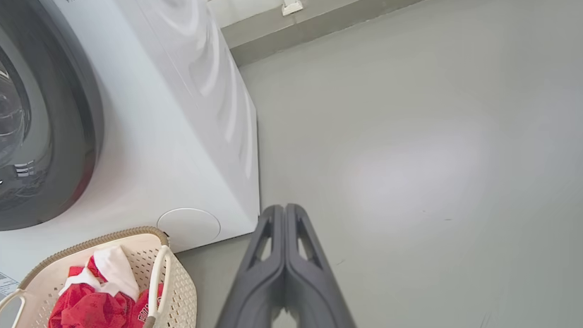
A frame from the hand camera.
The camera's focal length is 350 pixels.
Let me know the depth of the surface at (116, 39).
0.393 metres
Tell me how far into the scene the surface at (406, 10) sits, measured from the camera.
1.196 metres
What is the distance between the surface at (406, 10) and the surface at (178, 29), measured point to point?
0.911 metres
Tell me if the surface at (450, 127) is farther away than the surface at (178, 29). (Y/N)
Y
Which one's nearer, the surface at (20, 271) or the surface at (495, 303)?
the surface at (495, 303)
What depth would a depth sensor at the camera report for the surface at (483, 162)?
0.627 metres
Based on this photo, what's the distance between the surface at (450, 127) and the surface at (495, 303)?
0.374 metres
